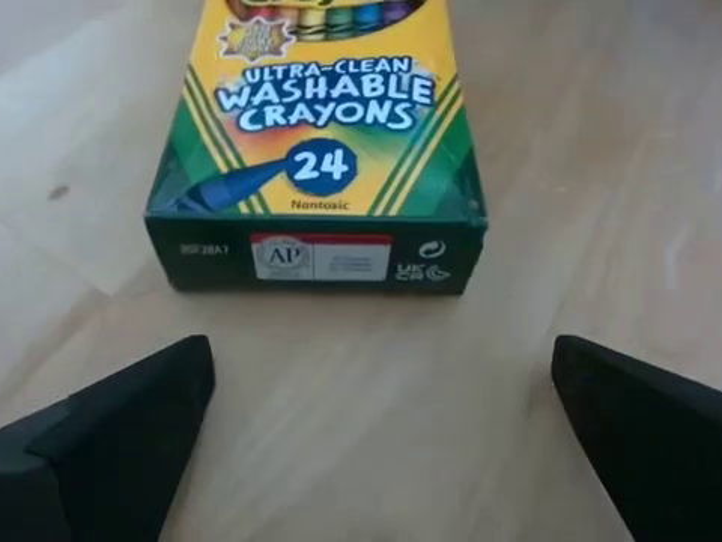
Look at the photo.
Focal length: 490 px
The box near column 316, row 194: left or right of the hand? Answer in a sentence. From the hand's current position, the box is to the left.
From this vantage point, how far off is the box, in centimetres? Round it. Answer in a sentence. The box lies at roughly 10 cm from the camera.
